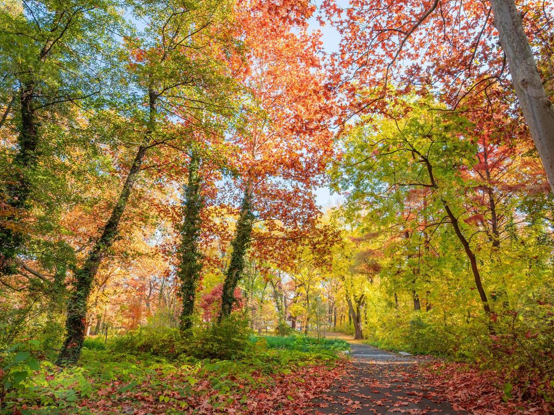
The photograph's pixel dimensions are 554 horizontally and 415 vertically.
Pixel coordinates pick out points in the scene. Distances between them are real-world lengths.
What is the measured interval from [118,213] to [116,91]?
3749mm

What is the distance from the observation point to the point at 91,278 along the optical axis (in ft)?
30.9

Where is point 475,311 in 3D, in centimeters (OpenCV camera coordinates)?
(649, 339, 921)

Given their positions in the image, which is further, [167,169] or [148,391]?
[167,169]

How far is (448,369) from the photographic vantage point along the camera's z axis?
327 inches

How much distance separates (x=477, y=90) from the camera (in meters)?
7.72

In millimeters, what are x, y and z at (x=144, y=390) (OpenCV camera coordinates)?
(-2251, 3165, 5379)

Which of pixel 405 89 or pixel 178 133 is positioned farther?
pixel 178 133

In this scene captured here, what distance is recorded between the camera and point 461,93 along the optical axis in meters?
8.48

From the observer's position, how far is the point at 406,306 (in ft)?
63.4

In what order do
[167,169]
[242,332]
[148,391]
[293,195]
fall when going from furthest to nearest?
[293,195]
[167,169]
[242,332]
[148,391]

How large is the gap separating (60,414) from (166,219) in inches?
392

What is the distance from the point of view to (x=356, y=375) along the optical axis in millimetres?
8748

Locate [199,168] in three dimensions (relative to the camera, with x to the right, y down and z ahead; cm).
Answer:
(-293, -150, 1185)

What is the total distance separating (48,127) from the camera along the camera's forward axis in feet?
30.2

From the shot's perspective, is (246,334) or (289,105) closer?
(246,334)

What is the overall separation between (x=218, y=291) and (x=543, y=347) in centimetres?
2523

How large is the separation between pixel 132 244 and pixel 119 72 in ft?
30.2

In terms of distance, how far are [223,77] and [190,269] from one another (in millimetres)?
7308

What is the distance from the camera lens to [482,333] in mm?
6675

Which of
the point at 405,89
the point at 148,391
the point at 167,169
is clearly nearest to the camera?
the point at 148,391

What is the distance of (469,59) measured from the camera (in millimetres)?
7134

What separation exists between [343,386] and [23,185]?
384 inches
